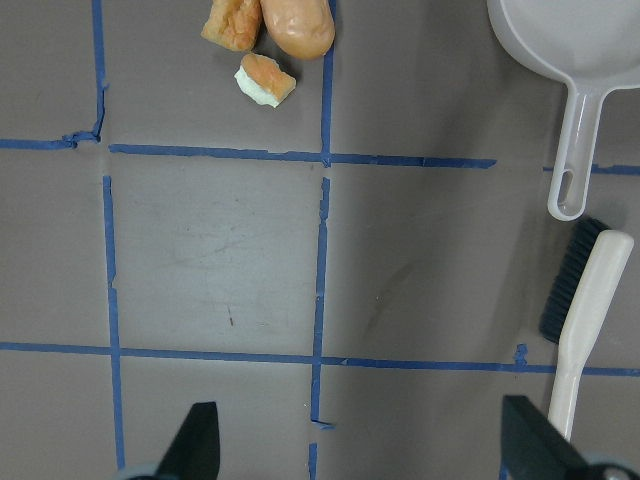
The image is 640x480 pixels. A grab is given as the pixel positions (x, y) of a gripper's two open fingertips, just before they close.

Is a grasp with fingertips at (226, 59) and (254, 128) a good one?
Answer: No

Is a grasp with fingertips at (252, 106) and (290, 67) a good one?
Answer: Yes

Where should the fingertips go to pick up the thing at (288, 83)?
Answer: [[237, 57], [293, 107]]

